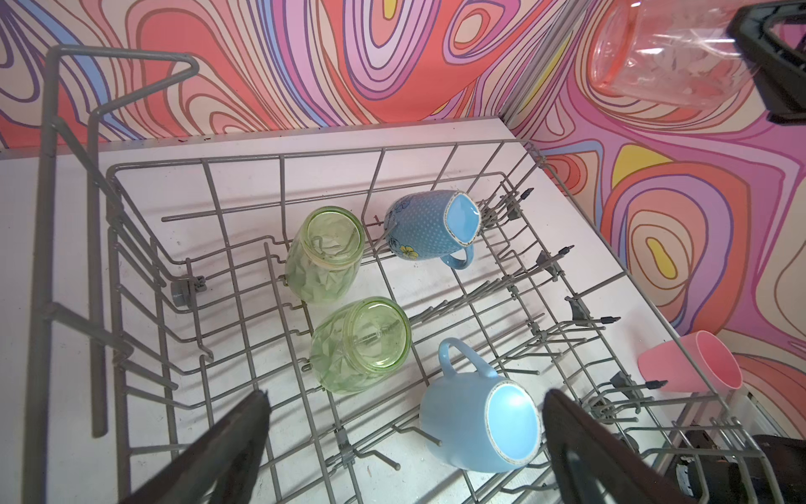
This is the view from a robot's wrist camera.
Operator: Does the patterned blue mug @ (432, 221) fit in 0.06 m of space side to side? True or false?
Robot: false
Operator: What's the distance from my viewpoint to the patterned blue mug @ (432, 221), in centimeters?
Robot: approximately 29.3 cm
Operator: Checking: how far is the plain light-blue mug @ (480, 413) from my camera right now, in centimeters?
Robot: approximately 23.4 cm
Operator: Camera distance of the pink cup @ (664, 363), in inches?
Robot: approximately 18.3 in
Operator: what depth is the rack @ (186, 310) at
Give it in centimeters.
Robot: approximately 31.1 cm
